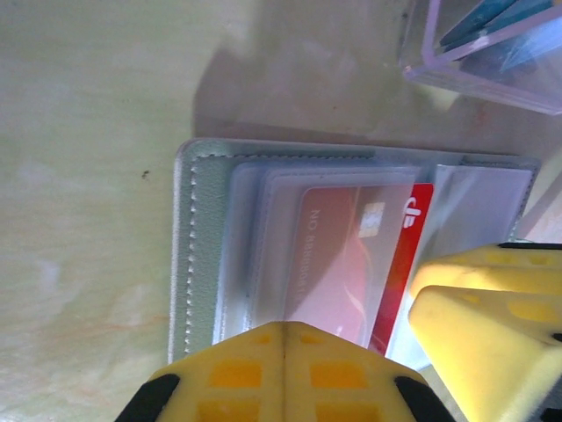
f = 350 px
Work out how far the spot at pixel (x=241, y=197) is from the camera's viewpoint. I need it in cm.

about 8.4cm

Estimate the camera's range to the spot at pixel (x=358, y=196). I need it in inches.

about 3.9in

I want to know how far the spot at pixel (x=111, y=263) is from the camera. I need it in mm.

about 78mm

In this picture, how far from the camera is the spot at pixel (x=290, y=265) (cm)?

about 9.5cm

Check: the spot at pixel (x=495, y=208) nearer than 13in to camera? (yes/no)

yes

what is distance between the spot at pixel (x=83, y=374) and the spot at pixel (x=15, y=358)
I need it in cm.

about 1.5cm

